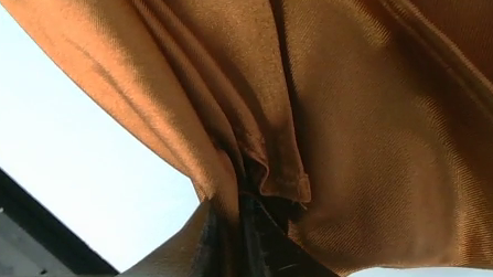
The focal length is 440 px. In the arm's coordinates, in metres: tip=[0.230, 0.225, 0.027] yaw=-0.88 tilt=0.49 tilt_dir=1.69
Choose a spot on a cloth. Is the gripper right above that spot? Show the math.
Cloth: pixel (356, 50)
Spot straight below the gripper: (251, 159)
Error right in the picture ≈ 0.033 m
Error up in the picture ≈ 0.051 m
Picture right, in the arm's axes = (cos(yaw), sin(yaw)) = (cos(-0.88), sin(-0.88)) = (0.637, -0.771)
Picture up, in the arm's axes = (-sin(yaw), cos(yaw)) = (0.771, 0.637)
Move = error right · picture right + error up · picture up = 0.033 · (0.637, -0.771) + 0.051 · (0.771, 0.637) = (0.060, 0.007) m
Target = tip + move = (0.230, 0.225) + (0.060, 0.007) = (0.290, 0.232) m
Distance to move = √(0.060² + 0.007²) = 0.060 m
Lined up (within 0.02 m)? 0.060 ≥ 0.02, so no
